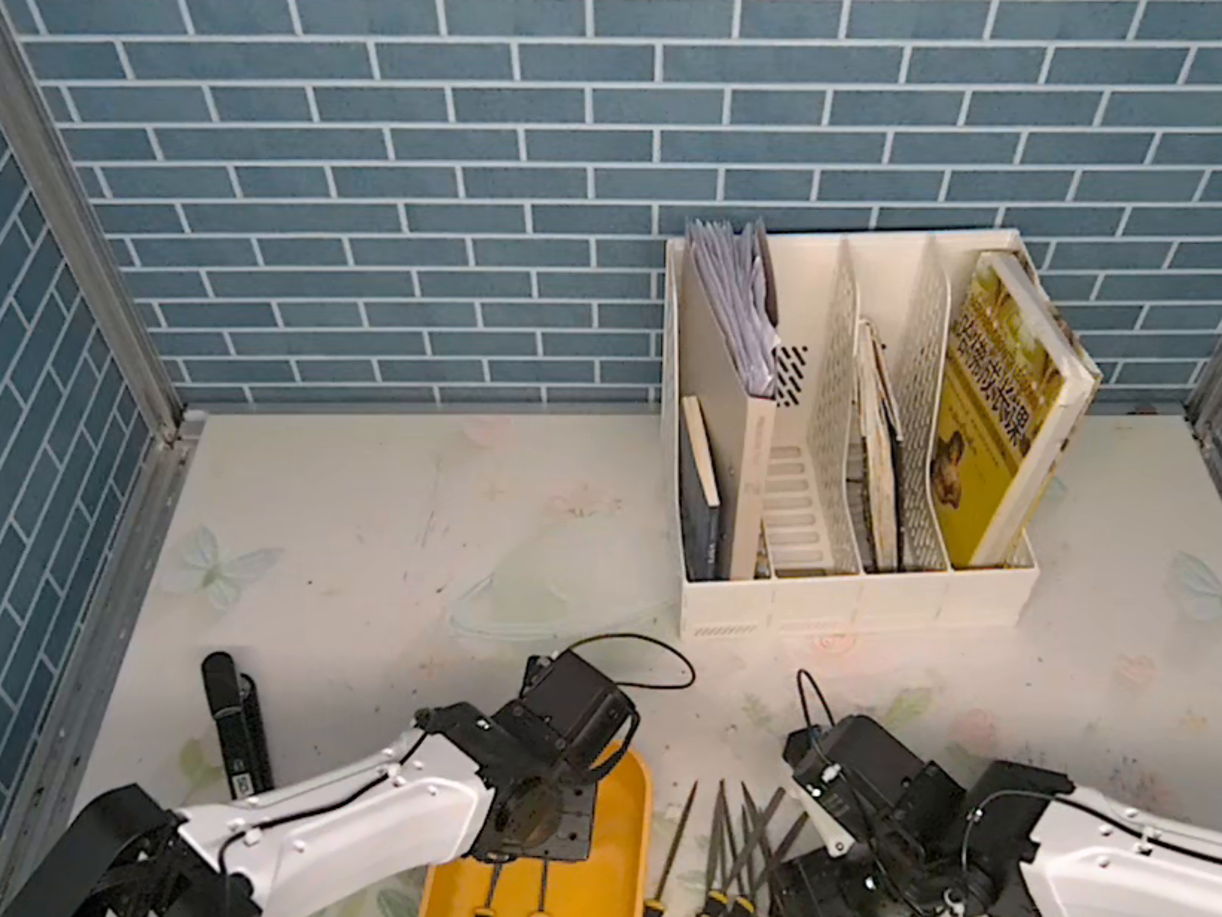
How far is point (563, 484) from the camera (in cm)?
116.7
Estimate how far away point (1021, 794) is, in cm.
61.5
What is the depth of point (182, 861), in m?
0.481
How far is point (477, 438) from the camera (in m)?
1.216
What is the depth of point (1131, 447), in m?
1.233
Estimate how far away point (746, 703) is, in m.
1.003
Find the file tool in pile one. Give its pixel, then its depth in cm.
(716, 908), 86.7 cm
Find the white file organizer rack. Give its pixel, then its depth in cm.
(855, 417), 93.2 cm
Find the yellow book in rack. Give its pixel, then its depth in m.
(1020, 386), 0.938 m
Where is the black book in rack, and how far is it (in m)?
(706, 527), 0.933 m
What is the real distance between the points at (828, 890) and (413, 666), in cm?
45.9
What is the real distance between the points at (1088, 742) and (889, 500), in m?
0.282
